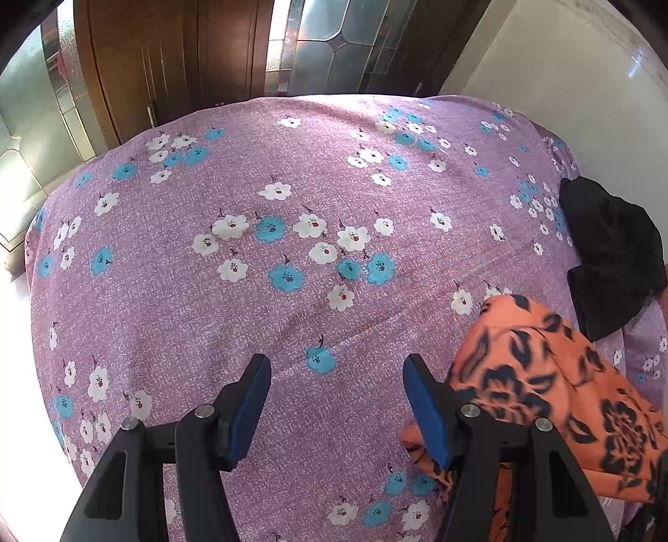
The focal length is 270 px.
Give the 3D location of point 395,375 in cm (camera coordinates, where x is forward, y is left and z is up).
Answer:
(16.5, -4.1, -6.9)

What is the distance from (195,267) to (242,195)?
0.07m

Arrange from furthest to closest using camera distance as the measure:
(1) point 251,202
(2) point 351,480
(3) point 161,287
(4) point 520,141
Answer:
(4) point 520,141 > (1) point 251,202 > (3) point 161,287 > (2) point 351,480

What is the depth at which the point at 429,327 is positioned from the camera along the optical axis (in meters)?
0.19

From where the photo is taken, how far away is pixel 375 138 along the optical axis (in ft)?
0.86

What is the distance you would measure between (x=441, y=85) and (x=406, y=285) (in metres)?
0.91

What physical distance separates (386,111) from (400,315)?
10.49 inches

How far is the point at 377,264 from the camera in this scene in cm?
19.7

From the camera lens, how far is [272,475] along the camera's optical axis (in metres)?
0.12

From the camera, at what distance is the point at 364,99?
30.4cm

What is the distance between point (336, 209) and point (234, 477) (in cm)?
20.3

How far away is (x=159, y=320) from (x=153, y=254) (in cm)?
4.9

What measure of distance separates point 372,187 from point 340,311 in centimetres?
12.0

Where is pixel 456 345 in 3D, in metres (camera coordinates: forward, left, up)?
(0.185, -0.095, -0.056)

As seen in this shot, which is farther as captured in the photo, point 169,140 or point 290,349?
point 169,140

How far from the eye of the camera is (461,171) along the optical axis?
28.1 cm

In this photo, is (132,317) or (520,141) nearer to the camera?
(132,317)

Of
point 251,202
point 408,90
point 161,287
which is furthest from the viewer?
point 408,90

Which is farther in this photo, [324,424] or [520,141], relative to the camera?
[520,141]

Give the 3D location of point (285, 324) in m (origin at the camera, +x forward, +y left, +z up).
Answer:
(0.162, 0.030, -0.033)

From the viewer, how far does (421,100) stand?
0.35 metres

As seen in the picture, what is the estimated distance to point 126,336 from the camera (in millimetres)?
129

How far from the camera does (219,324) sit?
152 millimetres
